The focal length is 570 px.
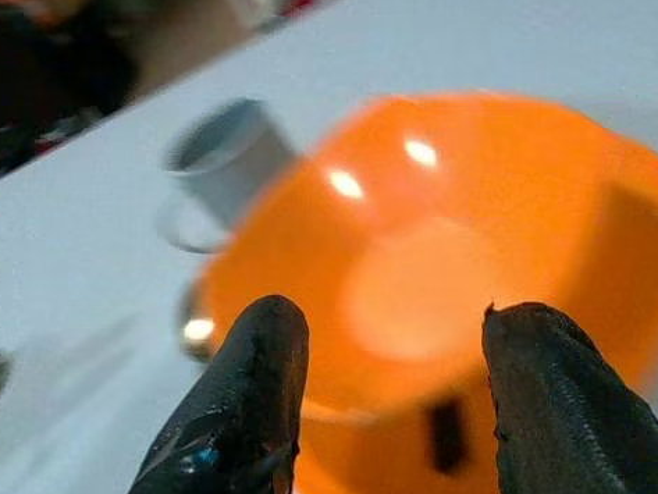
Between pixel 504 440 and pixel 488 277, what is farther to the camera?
pixel 488 277

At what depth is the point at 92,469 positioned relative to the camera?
32.2cm

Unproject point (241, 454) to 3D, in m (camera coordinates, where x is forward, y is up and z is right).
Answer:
(0.064, -0.023, -0.010)

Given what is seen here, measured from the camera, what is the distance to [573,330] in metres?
0.087

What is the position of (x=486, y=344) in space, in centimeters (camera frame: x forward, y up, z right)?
(9.9, -1.7, 2.7)

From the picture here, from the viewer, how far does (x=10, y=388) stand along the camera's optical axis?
40.9 cm

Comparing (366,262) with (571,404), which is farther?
(366,262)

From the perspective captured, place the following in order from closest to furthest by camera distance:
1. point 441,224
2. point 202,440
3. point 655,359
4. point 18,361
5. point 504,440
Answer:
point 202,440 → point 504,440 → point 655,359 → point 441,224 → point 18,361

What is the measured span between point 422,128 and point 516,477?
0.247m

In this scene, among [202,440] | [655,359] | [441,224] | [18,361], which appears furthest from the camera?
[18,361]

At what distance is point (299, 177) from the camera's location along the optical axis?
325 mm

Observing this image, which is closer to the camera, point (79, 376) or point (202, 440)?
point (202, 440)

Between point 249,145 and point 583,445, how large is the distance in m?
0.311

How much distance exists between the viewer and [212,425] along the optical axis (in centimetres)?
6.5

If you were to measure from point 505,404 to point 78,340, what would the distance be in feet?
1.253

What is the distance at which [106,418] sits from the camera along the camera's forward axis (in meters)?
0.342

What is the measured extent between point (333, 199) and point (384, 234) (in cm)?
3.7

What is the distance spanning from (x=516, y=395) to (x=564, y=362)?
1.1 centimetres

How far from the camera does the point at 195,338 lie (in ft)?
1.114

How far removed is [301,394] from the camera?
9.0 centimetres

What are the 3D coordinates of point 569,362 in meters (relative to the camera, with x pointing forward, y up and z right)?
(0.075, -0.015, 0.032)

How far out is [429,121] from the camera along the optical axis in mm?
307

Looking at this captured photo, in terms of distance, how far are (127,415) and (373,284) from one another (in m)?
0.166
